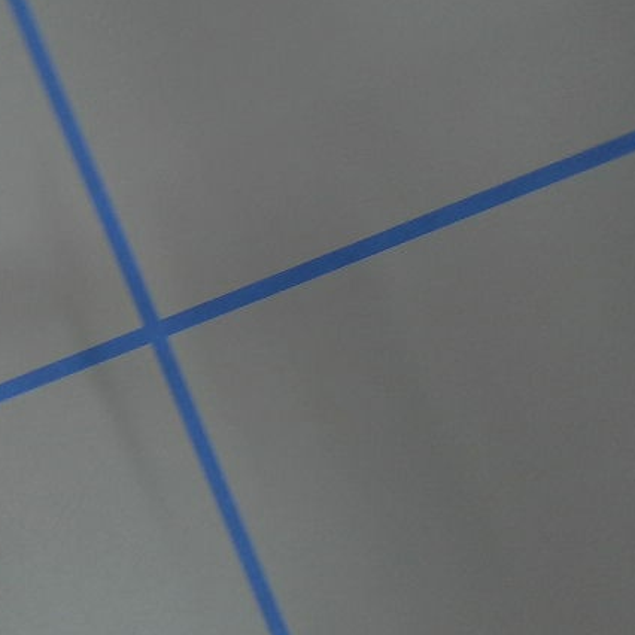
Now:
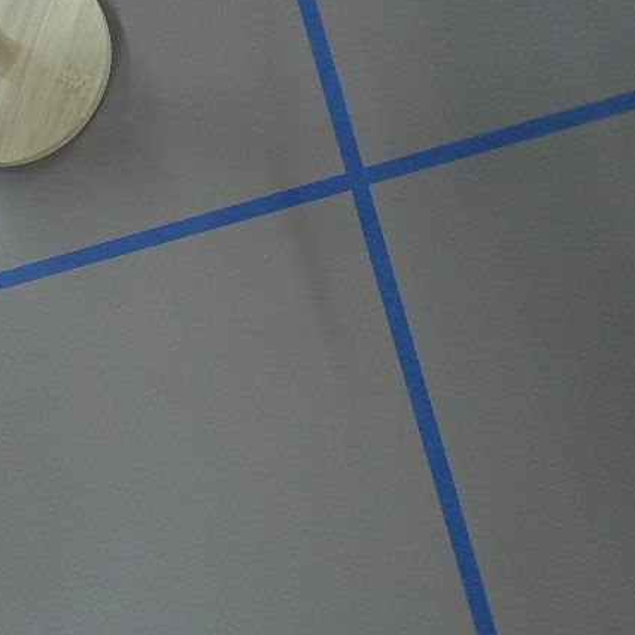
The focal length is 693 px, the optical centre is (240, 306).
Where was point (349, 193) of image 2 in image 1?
[149, 346]
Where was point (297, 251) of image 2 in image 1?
[105, 408]
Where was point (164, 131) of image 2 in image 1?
out of view
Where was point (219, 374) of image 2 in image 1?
[47, 535]
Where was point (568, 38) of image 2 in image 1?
[343, 169]
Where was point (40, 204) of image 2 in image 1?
out of view
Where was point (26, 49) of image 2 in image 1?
out of view
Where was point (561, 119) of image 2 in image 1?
[344, 254]
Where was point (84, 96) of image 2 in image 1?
out of view
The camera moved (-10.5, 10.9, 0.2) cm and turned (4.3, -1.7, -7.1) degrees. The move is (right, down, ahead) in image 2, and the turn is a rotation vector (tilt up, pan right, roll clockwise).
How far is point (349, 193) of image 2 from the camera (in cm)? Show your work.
Same point in image 1: (149, 346)
Lens distortion: small
Corrected for the turn = (149, 346) rotated by (-4.3, 1.7, 7.1) degrees = (162, 388)
Parallax in y = 388 - 193 = 195 px
Pixels from centre = 388 - 306 = 82 px
Depth = (focal length * move down - pixels from centre * move ahead) / parallax = (693 * 10.9 - 82 * 0.2) / 195 = (7553.7 - 16.4) / 195 = 7537.3 / 195 = 38.7 cm
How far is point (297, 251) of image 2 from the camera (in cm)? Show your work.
Same point in image 1: (105, 408)
Lens distortion: small
Corrected for the turn = (105, 408) rotated by (-4.3, 1.7, 7.1) degrees = (110, 445)
Parallax in y = 445 - 251 = 194 px
Pixels from centre = 445 - 306 = 139 px
Depth = (focal length * move down - pixels from centre * move ahead) / parallax = (693 * 10.9 - 139 * 0.2) / 194 = (7553.7 - 27.8) / 194 = 7525.9 / 194 = 38.8 cm
